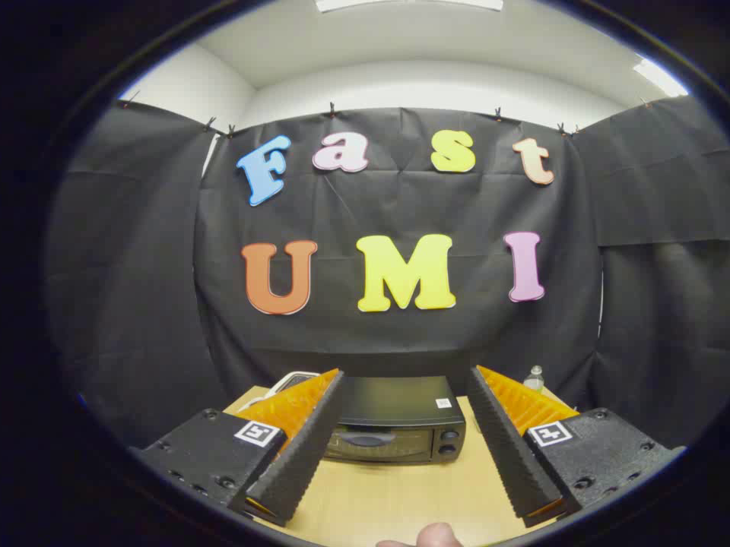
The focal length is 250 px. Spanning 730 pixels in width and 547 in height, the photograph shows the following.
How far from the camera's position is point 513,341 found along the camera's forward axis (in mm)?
770

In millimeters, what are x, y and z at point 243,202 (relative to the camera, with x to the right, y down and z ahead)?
(-559, -358, 958)

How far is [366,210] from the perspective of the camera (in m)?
0.892

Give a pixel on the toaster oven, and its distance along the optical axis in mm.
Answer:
[394, 425], 378 mm

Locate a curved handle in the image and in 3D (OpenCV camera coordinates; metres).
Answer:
(364, 439), at (-0.021, 0.372, 0.374)

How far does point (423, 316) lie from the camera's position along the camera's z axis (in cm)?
82.8

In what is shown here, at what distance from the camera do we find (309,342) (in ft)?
2.806

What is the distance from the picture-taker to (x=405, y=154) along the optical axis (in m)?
0.883

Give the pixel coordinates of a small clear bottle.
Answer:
(535, 377)

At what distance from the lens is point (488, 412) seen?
0.291ft

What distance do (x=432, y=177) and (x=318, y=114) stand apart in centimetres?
70.6

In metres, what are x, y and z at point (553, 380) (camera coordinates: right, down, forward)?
(0.762, 0.526, 0.700)

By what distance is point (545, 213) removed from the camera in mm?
730

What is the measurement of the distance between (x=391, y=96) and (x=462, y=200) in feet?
2.473

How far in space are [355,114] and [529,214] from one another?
939 millimetres

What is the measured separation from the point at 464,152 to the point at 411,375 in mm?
1033

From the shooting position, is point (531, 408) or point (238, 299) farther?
point (238, 299)

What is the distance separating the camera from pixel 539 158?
2.407 ft

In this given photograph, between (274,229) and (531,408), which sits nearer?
(531,408)

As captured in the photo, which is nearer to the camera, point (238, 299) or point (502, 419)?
point (502, 419)
